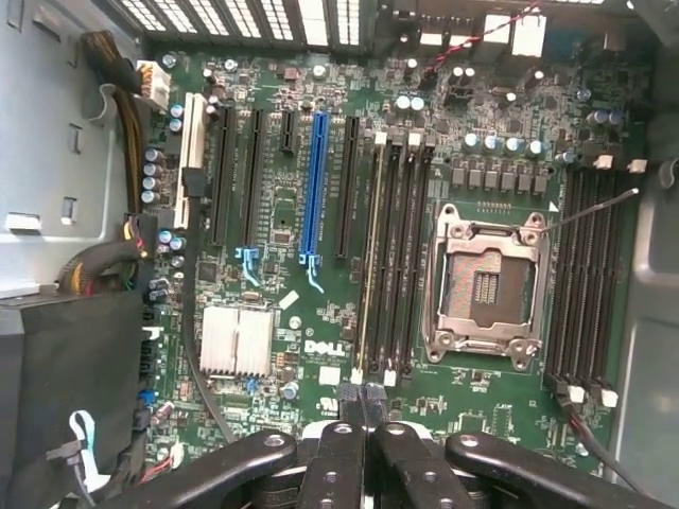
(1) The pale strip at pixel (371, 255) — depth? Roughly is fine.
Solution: Roughly 246 millimeters
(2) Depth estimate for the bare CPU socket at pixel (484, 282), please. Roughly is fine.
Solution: Roughly 269 millimeters
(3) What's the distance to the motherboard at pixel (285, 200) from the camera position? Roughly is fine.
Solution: Roughly 275 millimeters
